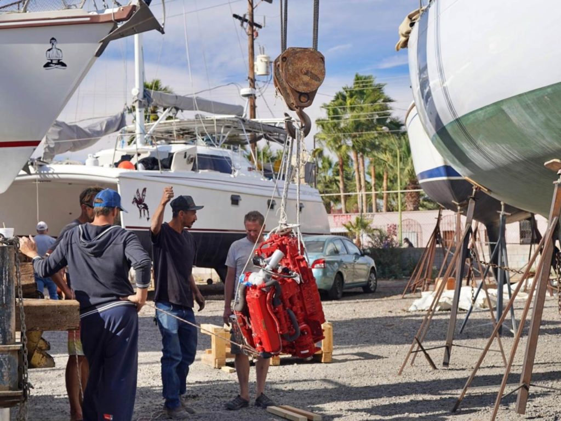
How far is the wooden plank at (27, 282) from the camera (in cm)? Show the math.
Endpoints: (24, 261), (30, 298)
Real span: about 26.0 cm
Span in the image = sqrt((30 - 24)^2 + (298 - 261)^2) = 37 px
Focal length: about 750 px
Distance from the camera = focal length * real span / span in the image = 750 * 26.0 / 37 = 527.0 cm
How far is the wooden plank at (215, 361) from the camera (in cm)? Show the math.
Endpoints: (201, 358), (225, 363)
Real span: about 30.9 cm
Span in the image = sqrt((225 - 201)^2 + (363 - 358)^2) = 25 px
Distance from the camera = focal length * real span / span in the image = 750 * 30.9 / 25 = 927.0 cm
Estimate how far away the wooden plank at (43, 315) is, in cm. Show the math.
Endpoints: (15, 314), (79, 316)
Real span: about 39.5 cm
Span in the image = sqrt((79 - 15)^2 + (316 - 314)^2) = 64 px
Distance from the camera = focal length * real span / span in the image = 750 * 39.5 / 64 = 462.9 cm
